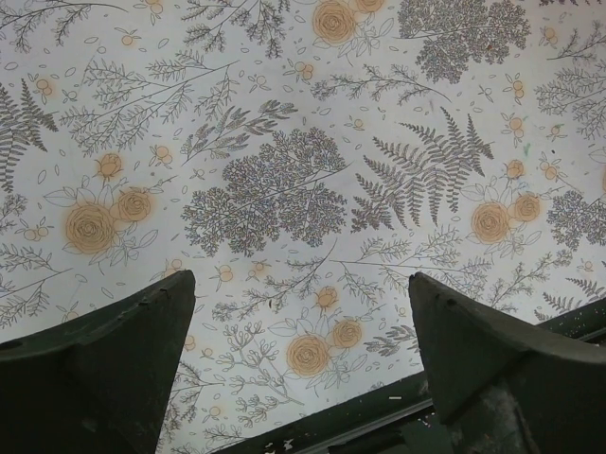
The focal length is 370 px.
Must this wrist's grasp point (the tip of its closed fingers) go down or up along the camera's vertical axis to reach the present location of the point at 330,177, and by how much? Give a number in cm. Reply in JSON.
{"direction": "up", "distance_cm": 6.7}

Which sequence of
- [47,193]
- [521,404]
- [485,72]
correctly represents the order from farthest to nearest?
[485,72] → [47,193] → [521,404]

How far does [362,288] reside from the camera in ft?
1.12

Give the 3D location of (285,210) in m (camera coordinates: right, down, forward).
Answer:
(-0.017, -0.018, 0.331)

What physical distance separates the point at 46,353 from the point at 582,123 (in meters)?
0.46

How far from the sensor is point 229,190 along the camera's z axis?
0.33 m

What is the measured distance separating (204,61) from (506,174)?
0.30 metres

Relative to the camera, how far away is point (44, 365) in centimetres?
6.4

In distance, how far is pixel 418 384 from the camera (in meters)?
0.36

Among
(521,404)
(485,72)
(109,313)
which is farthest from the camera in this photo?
(485,72)

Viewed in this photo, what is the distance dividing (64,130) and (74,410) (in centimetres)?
30.6

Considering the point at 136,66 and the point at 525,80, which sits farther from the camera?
the point at 525,80

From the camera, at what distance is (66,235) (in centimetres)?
31.0

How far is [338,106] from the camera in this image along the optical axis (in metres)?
0.33

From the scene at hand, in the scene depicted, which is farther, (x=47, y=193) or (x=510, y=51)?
(x=510, y=51)

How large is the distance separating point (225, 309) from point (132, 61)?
0.23 metres

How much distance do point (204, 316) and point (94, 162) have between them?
0.16 meters

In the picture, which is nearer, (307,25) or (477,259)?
(307,25)

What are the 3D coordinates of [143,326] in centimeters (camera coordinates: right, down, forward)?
(-4.4, 2.7, 10.1)

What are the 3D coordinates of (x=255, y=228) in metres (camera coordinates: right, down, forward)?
(-0.044, -0.002, 0.329)

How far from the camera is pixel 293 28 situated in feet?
1.07

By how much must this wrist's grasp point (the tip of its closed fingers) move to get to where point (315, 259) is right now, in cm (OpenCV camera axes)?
(1.2, 0.7, 18.7)

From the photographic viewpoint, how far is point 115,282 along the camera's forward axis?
1.038 feet

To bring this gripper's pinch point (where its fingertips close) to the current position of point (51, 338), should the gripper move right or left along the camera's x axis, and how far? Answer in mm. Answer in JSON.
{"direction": "left", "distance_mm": 52}

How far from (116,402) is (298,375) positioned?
27.0cm

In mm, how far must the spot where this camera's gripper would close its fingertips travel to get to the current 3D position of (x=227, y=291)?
194

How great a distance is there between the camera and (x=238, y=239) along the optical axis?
1.073 feet
